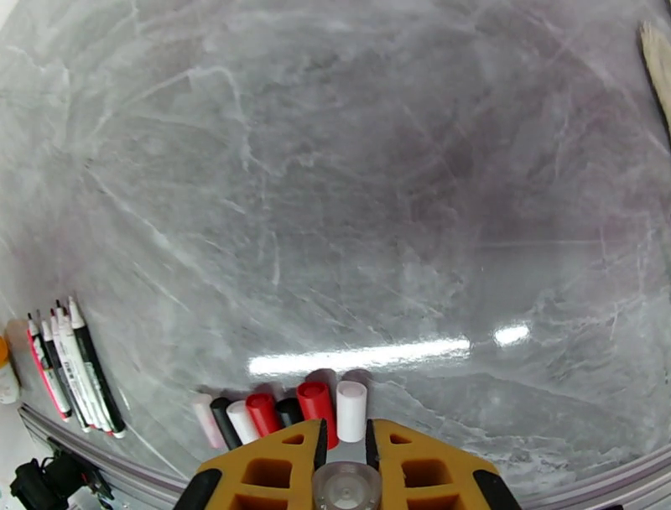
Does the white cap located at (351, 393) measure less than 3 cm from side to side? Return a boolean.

True

